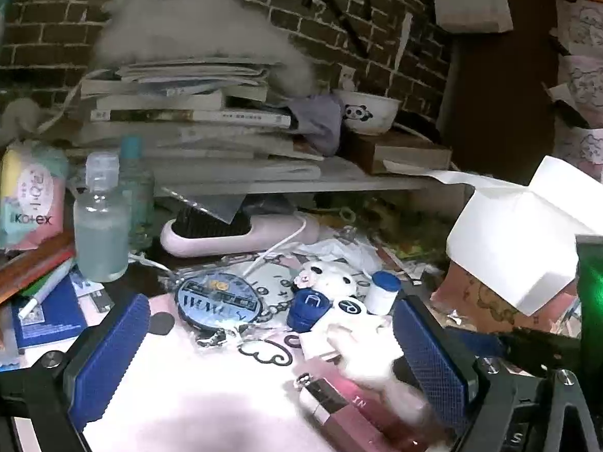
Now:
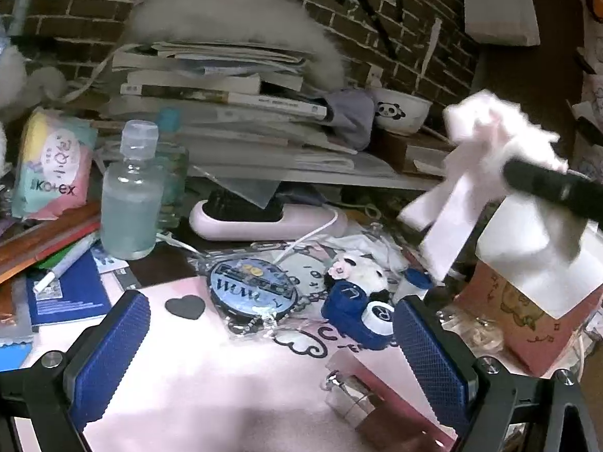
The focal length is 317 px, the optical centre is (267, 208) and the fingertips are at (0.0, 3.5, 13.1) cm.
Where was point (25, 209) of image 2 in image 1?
[7, 241]
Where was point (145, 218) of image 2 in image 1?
[115, 242]
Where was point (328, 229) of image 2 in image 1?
[299, 237]
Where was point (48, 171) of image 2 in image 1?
[24, 205]
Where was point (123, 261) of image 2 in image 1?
[99, 284]
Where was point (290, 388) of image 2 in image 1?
[259, 395]
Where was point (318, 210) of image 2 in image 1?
[288, 219]
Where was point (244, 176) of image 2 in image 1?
[211, 193]
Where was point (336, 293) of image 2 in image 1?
[298, 302]
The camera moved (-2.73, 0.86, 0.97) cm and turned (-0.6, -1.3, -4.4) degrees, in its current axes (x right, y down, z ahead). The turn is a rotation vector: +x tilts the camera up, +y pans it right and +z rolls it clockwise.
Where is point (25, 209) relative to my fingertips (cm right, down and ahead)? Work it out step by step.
Same point in image 1: (7, 241)
Lens distortion: too large to triangulate
Depth by eye: about 20.0 cm
Right of the camera: about -19.5 cm
Down from the camera: about 0.1 cm
Offset = (right, down, depth) - fingertips = (-19.5, 0.1, 20.0) - (0.0, 3.5, 13.1) = (-19.5, -3.4, 6.9) cm
Between the fingers? no
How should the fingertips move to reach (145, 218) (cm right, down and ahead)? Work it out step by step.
Same point in image 1: (115, 242)
Lens distortion: too large to triangulate
Depth by eye: about 22.6 cm
Right of the camera: about -9.2 cm
Down from the camera: about 0.8 cm
Offset = (right, down, depth) - fingertips = (-9.2, 0.8, 22.6) - (0.0, 3.5, 13.1) = (-9.2, -2.7, 9.5) cm
Between the fingers? no
